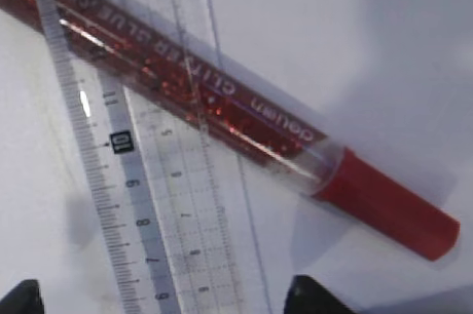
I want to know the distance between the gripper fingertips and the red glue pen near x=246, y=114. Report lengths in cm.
approx. 4.7 centimetres
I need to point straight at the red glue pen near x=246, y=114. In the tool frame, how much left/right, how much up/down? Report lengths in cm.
right: 1.9 centimetres / up: 4.1 centimetres
